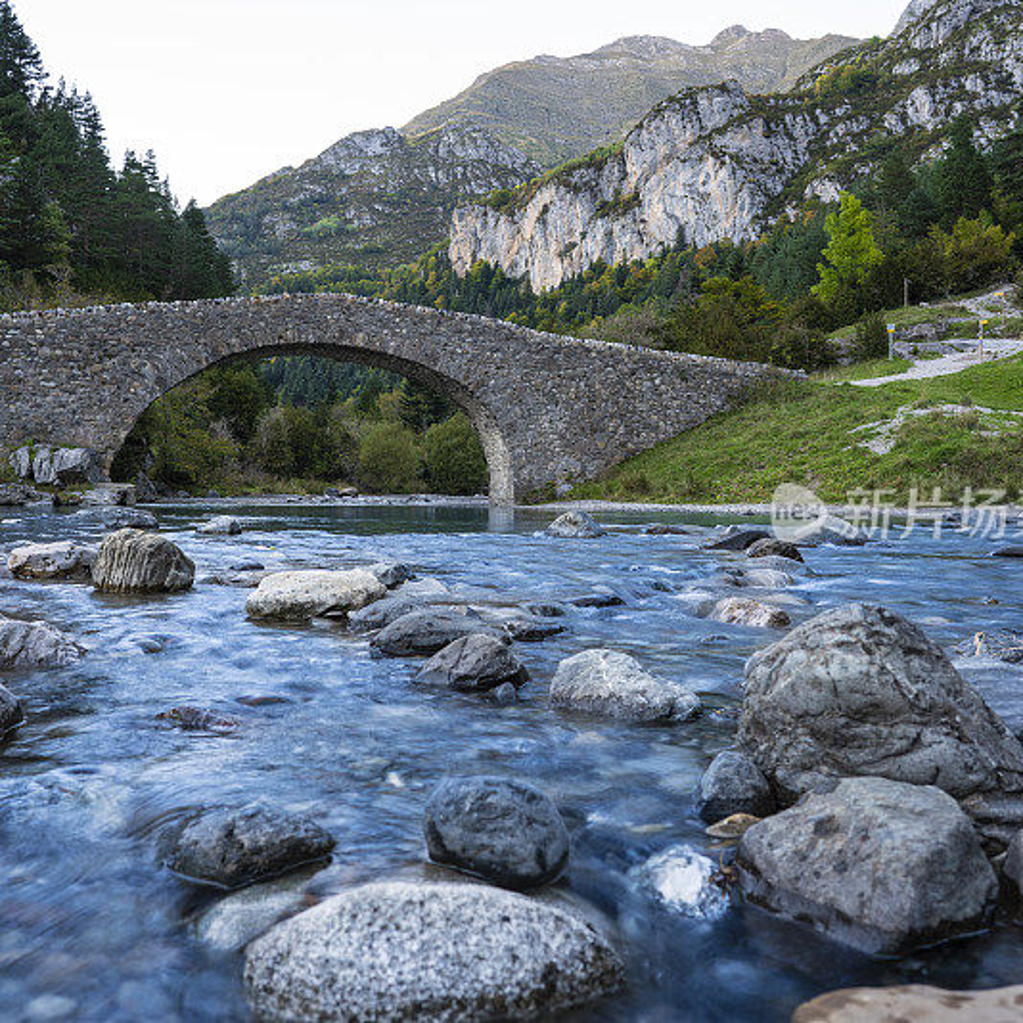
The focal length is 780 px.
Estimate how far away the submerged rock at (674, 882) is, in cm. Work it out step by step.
Opposite edges: (650, 856), (725, 912)
Physical span: about 29.1 cm
Span in pixels = sqrt((725 - 650)^2 + (912 - 856)^2) = 94 px
Distance from the camera = focal length * physical span / span in pixels = 780 * 29.1 / 94 = 241.5 cm
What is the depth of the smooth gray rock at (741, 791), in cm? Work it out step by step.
Opposite edges: (697, 797), (774, 797)
Physical span: about 28.6 cm
Span in pixels = 774 - 697 = 77 px
Distance from the camera = focal length * physical span / span in pixels = 780 * 28.6 / 77 = 289.7 cm
